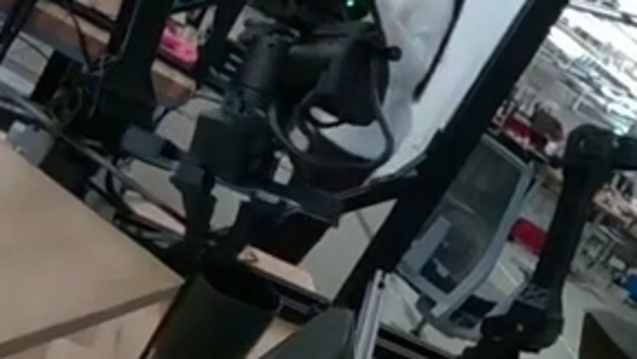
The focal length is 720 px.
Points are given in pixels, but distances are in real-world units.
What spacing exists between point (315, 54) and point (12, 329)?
343 mm

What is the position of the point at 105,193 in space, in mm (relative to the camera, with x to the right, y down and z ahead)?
(-224, 17, 803)

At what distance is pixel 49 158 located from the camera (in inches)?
30.41

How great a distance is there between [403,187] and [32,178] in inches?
17.69

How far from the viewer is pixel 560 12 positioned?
2.609ft

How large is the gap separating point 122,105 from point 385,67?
315mm

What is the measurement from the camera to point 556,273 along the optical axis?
932 mm

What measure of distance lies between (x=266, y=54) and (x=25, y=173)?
0.213 m

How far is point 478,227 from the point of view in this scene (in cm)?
261.0

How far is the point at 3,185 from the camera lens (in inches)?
18.65

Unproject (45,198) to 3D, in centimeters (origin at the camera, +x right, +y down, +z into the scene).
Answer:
(-17.3, 1.3, 48.7)

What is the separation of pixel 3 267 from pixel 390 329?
0.632 meters

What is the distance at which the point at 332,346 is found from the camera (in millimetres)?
89

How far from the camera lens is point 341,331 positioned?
96 millimetres

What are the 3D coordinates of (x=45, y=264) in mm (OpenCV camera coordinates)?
(-149, 48, 416)

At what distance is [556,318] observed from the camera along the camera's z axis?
0.927 meters

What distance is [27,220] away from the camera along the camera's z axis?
17.75 inches

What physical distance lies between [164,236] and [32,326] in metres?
0.451
